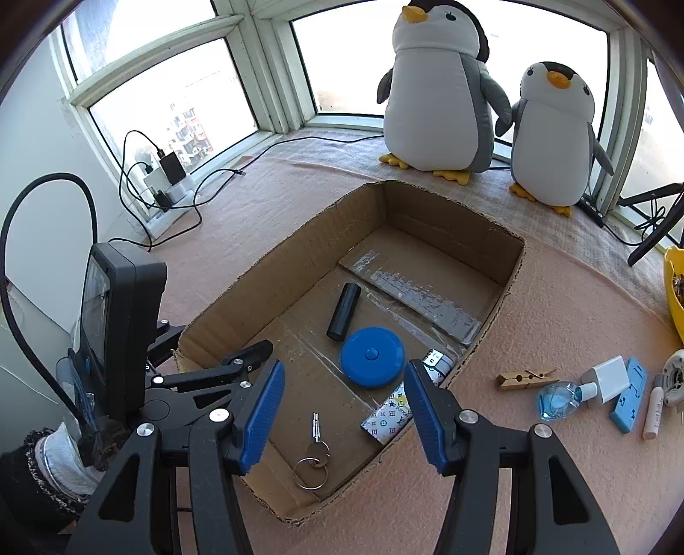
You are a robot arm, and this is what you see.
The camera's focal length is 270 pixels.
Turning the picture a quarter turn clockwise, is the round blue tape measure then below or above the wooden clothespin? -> above
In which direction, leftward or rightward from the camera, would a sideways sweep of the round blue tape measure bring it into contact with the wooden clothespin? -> rightward
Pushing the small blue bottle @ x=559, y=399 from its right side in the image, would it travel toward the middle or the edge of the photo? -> the middle
